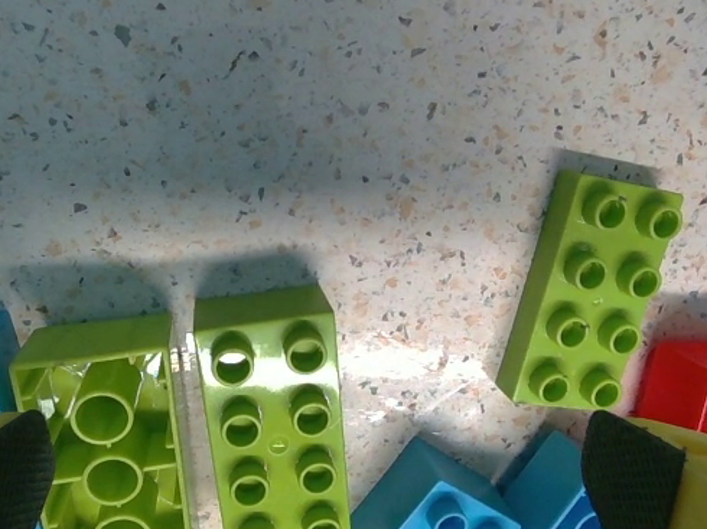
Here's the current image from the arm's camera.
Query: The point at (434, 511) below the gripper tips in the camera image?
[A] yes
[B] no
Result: [A]
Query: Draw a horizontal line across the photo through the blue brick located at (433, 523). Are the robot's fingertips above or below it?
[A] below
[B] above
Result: [B]
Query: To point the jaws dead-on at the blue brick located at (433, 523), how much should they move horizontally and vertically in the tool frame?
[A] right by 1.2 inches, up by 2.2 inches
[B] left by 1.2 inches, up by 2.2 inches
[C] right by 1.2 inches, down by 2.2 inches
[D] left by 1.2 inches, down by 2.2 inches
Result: [C]
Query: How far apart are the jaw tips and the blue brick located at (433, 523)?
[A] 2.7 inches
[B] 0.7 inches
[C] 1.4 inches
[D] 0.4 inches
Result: [A]
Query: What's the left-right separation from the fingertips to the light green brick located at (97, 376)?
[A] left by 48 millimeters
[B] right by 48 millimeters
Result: [A]
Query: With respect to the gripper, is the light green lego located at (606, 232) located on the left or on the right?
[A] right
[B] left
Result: [A]
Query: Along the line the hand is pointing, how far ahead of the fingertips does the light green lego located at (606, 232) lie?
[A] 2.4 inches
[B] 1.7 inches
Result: [A]
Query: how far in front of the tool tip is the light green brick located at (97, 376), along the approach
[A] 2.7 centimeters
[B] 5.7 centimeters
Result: [A]
